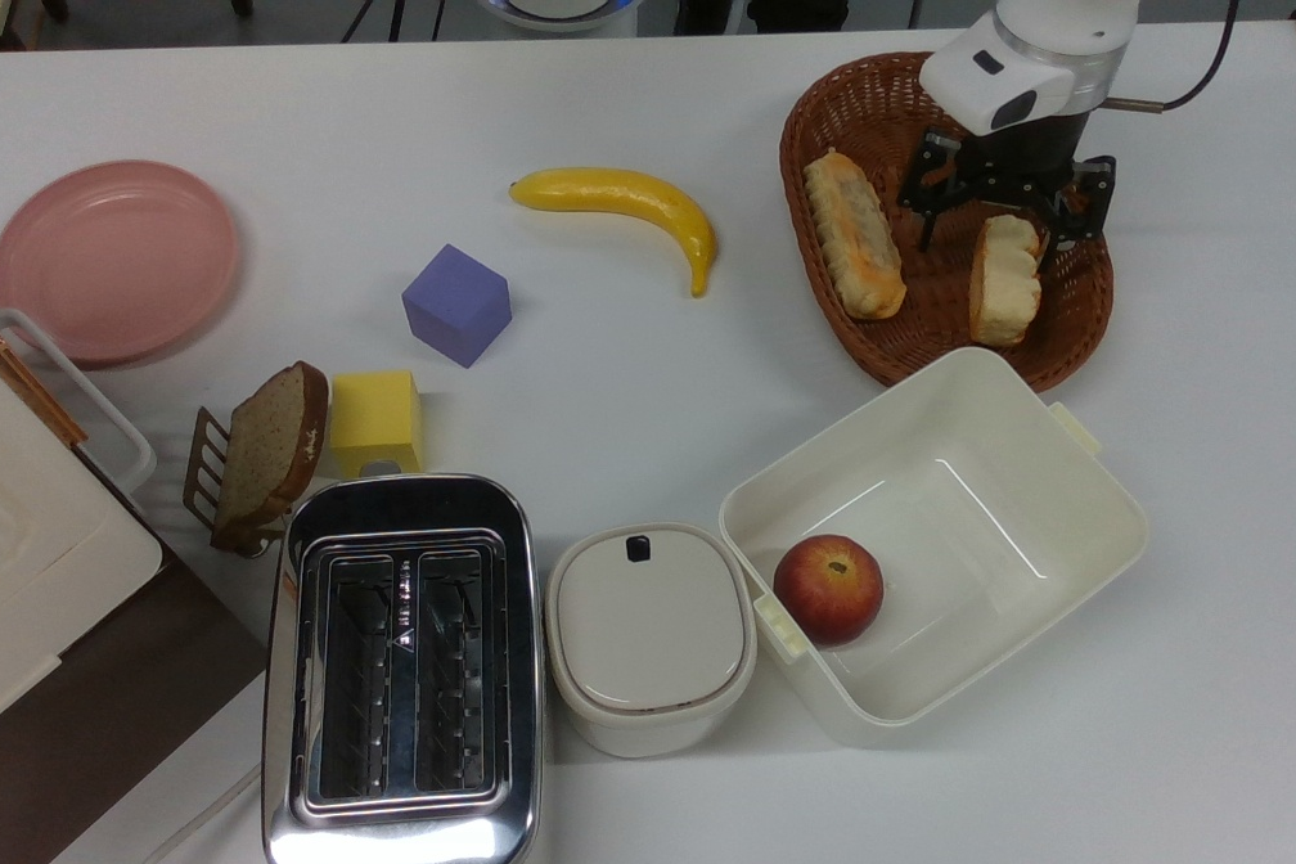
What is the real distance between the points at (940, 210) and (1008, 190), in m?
0.053
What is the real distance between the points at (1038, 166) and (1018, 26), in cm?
10.9
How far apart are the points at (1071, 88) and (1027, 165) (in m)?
0.070
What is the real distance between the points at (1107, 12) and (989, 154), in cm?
13.0
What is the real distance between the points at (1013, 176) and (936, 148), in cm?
6.0
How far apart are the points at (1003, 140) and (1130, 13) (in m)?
0.112
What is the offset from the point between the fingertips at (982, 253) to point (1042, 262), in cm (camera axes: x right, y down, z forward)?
4.1, 1.0, -1.8
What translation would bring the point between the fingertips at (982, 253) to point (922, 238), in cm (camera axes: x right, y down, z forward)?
-5.0, -1.1, -0.5
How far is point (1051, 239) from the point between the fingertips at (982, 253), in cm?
5.8
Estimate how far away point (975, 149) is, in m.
0.832
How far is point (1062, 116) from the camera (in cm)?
77.4
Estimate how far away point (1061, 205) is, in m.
0.871
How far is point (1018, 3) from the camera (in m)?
0.717
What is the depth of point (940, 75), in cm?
74.4
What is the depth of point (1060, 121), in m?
0.770
